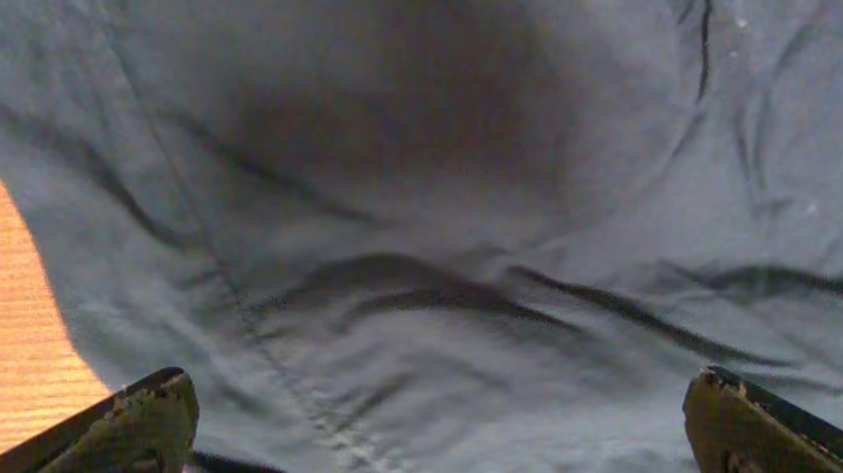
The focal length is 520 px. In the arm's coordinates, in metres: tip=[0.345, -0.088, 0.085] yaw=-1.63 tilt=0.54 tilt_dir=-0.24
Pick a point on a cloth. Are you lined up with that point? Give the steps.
Cloth: pixel (449, 176)
Where the gripper would land: (413, 324)
Offset right in the image ≈ 0.012 m
Offset up in the image ≈ 0.053 m
Image right, in the arm's axes = (cos(yaw), sin(yaw)) = (cos(-1.63), sin(-1.63)) = (-0.059, -0.998)
Image up, in the arm's axes = (-sin(yaw), cos(yaw)) = (0.998, -0.059)
Move = offset right * image right + offset up * image up = 0.012 * (-0.059, -0.998) + 0.053 * (0.998, -0.059) = (0.052, -0.015) m
New position = tip + move = (0.345, -0.088) + (0.052, -0.015) = (0.397, -0.103) m
Length of the move = sqrt(0.052^2 + (-0.015)^2) = 0.054 m
Lined up (within 0.02 m)? 0.054 >= 0.02, so no
